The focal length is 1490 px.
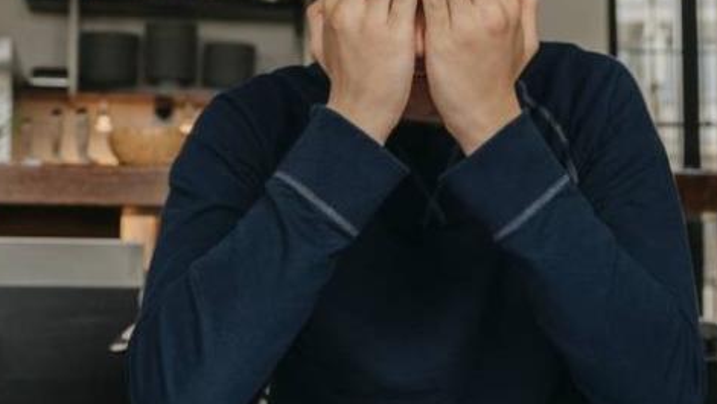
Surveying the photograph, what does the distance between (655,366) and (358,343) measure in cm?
27

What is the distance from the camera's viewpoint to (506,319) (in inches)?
52.5

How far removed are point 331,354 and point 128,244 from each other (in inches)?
52.9

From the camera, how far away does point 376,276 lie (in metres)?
1.33

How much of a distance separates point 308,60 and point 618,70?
5.48m

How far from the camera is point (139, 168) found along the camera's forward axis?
3.46 metres

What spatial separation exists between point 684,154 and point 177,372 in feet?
27.5

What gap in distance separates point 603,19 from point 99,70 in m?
3.64

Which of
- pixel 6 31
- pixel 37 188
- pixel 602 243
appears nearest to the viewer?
pixel 602 243

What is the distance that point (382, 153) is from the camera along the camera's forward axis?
1.13 metres

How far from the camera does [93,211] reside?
3862 millimetres

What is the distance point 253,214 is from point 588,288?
0.26m

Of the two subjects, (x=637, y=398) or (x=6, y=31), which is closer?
(x=637, y=398)

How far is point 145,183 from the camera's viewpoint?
3.43 m

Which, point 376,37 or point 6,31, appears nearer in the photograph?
point 376,37

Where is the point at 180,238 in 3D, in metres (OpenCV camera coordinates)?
(-0.15, 0.03, 1.30)

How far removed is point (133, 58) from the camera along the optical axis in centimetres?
709

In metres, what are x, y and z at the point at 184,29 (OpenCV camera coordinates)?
(-0.82, -0.81, 7.03)

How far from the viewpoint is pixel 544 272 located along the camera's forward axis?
111cm

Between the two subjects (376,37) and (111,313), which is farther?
(111,313)

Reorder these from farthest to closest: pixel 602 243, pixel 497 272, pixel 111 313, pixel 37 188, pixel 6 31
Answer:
1. pixel 6 31
2. pixel 37 188
3. pixel 111 313
4. pixel 497 272
5. pixel 602 243

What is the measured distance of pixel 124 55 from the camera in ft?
23.1

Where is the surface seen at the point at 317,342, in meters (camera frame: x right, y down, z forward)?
(-0.04, 0.12, 1.32)
